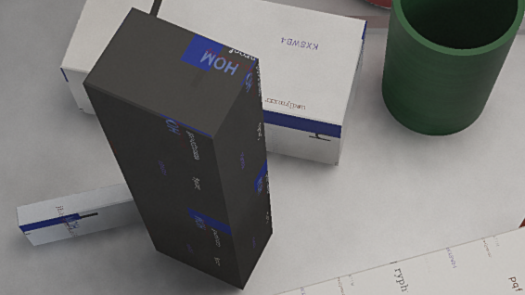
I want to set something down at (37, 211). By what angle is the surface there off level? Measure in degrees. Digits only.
0
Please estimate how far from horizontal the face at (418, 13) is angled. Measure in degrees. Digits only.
89
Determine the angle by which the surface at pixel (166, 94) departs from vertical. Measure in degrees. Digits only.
90
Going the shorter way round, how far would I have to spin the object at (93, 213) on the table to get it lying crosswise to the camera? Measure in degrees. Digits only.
13
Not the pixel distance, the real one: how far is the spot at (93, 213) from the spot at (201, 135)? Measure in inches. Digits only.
6.6
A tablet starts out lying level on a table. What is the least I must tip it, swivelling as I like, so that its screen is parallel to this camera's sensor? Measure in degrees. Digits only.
27
